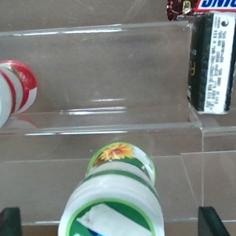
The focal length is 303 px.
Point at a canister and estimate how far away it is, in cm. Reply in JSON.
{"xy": [112, 224], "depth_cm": 14.8}
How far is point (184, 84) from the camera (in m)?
0.281
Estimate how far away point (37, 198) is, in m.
0.241
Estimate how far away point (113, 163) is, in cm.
18.6
